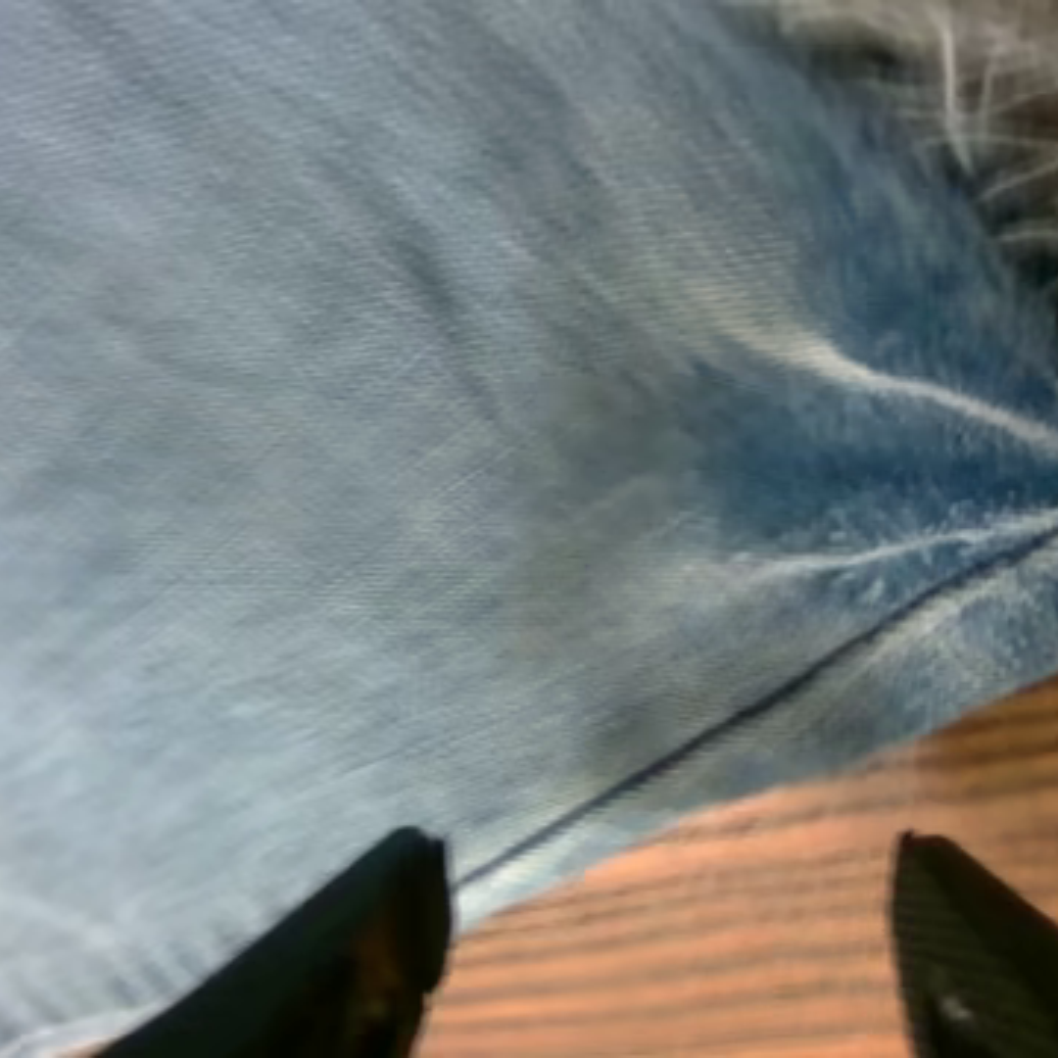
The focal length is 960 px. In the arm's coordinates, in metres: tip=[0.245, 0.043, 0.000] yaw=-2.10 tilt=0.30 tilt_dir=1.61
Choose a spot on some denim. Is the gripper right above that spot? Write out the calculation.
Denim: at (433, 439)
Where the gripper would land: (705, 755)
Error right in the image ≈ -0.029 m
Error up in the image ≈ 0.036 m
Image right, in the arm's axes = (cos(yaw), sin(yaw)) = (cos(-2.10), sin(-2.10)) = (-0.505, -0.863)
Image up, in the arm's axes = (-sin(yaw), cos(yaw)) = (0.863, -0.505)
Move = error right × image right + error up × image up = -0.029 × (-0.505, -0.863) + 0.036 × (0.863, -0.505) = (0.046, 0.007) m
Goal = tip + move = (0.245, 0.043) + (0.046, 0.007) = (0.291, 0.050) m
Length of the move = √(0.046² + 0.007²) = 0.047 m
Lined up (within 0.02 m)? 0.047 ≥ 0.02, so no
